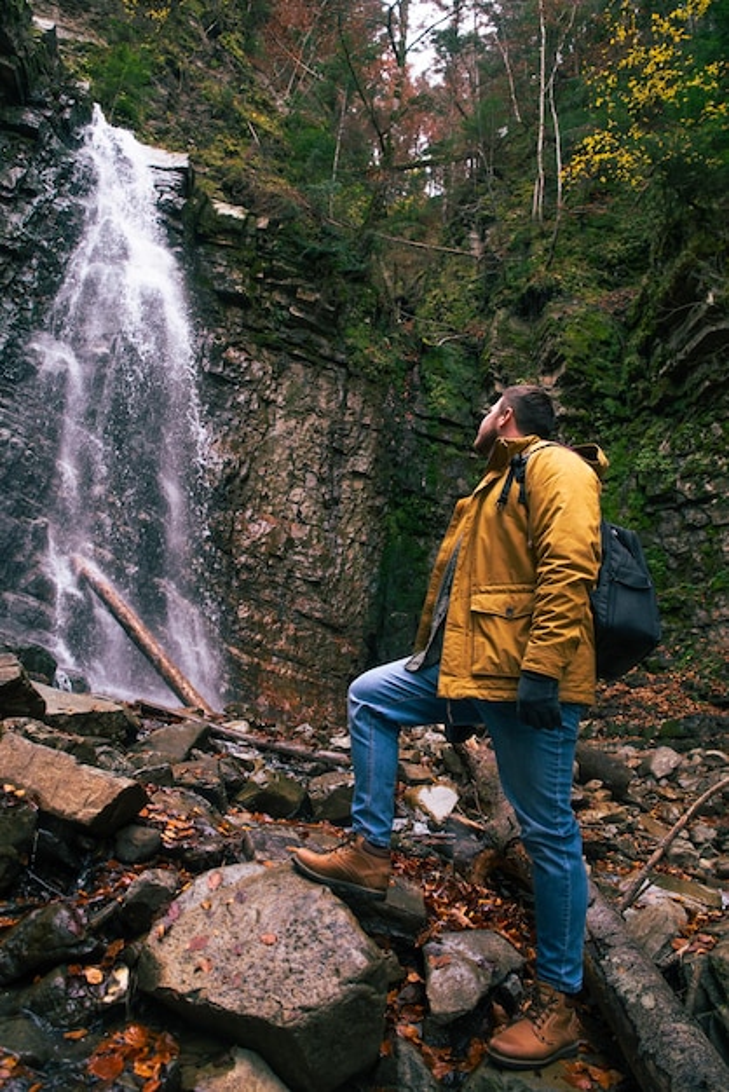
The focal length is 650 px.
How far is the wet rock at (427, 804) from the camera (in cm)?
455.1
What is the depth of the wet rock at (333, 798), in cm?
424.6
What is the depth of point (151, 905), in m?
2.490
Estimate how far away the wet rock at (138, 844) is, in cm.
289.5
